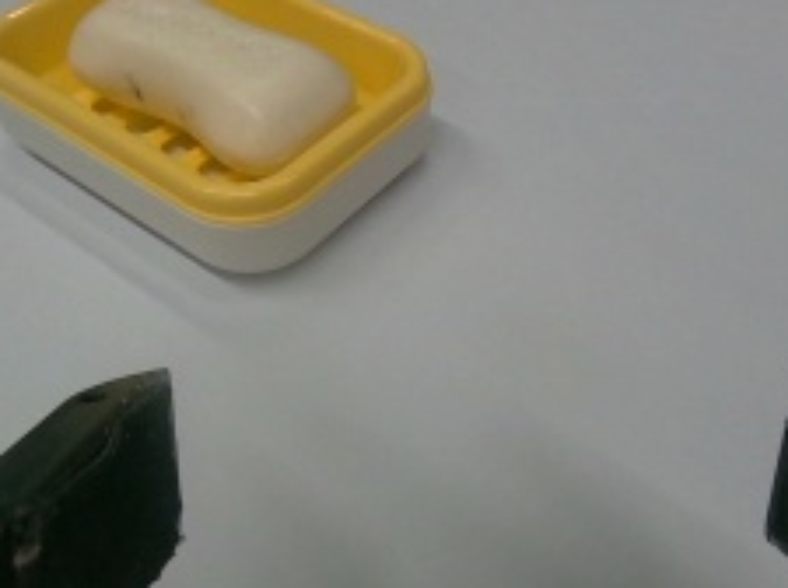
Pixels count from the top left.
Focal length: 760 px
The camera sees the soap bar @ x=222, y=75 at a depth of 218 millimetres.
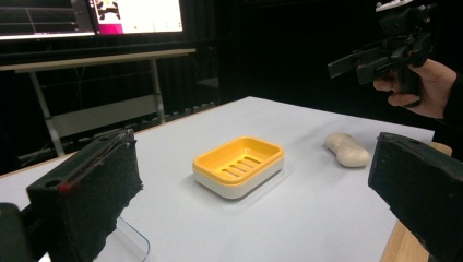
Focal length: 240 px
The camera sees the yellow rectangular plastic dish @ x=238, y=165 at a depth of 387 millimetres.
